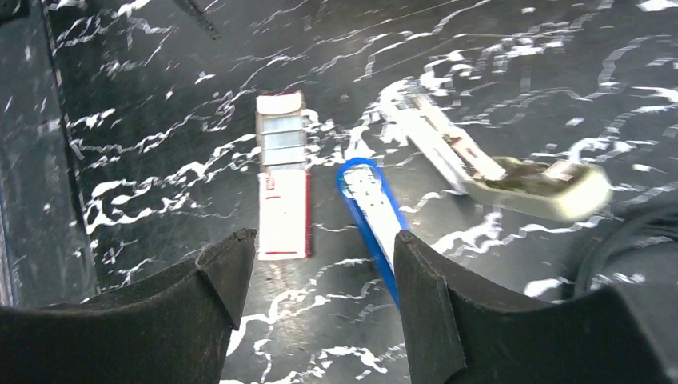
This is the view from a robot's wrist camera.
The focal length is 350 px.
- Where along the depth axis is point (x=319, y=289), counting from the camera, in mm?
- Somewhere near 271 millimeters.
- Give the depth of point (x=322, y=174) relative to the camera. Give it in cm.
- 28.3 centimeters or so.
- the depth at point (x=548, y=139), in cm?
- Its depth is about 27.3 centimeters.
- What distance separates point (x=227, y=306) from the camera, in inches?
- Maybe 4.4 inches.
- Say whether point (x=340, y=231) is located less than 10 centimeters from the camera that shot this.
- no
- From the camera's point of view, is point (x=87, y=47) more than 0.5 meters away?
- no
